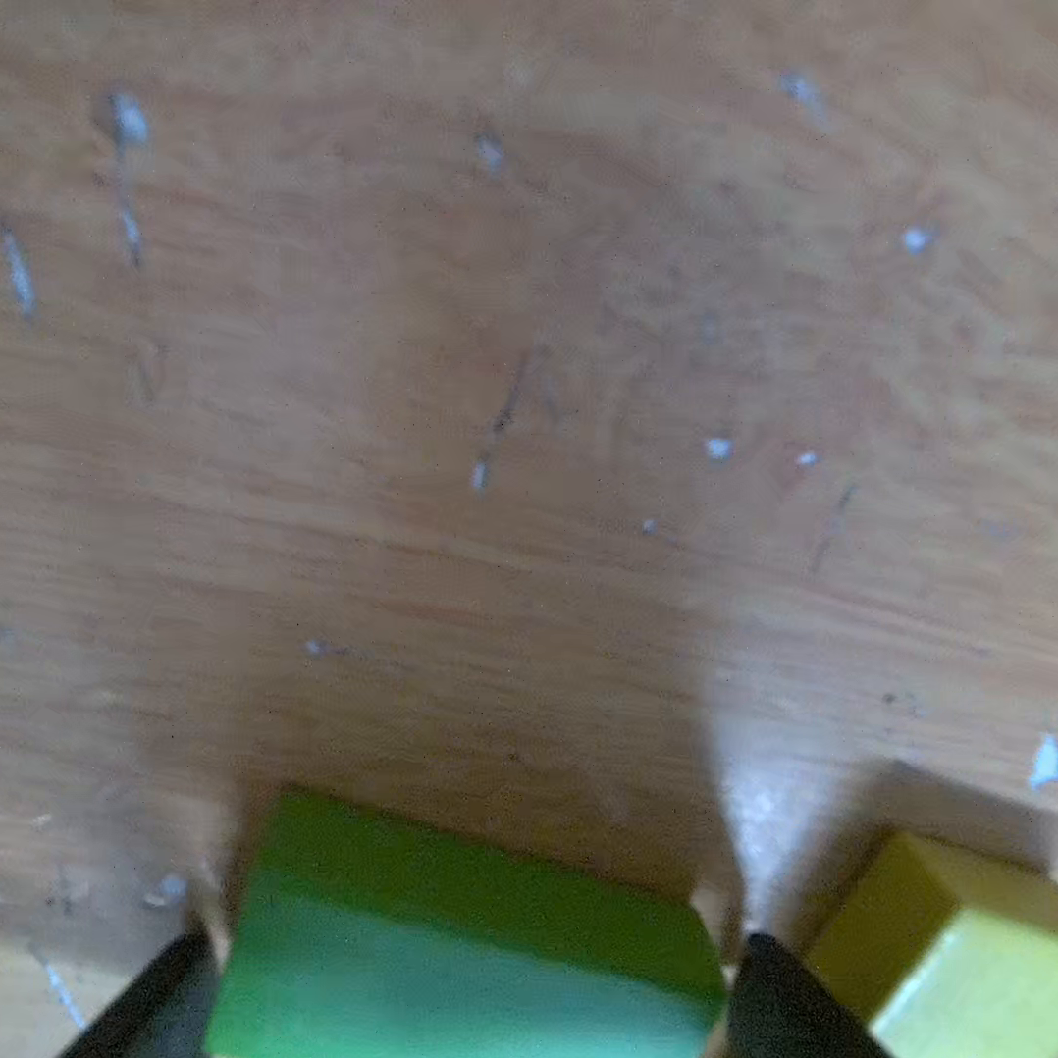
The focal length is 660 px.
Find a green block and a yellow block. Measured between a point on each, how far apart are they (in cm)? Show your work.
Green block: at (441, 971), depth ≈ 7.7 cm
Yellow block: at (964, 954), depth ≈ 8.1 cm
Difference across the image ≈ 6.4 cm
Depth difference = 8.1 - 7.7 = 0.4 cm
Distance = √(difference across the image² + depth difference²) = √(6.4² + 0.4²) = 6.4 cm
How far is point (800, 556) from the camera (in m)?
0.075
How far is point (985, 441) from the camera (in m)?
0.071
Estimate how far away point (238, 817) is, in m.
0.084
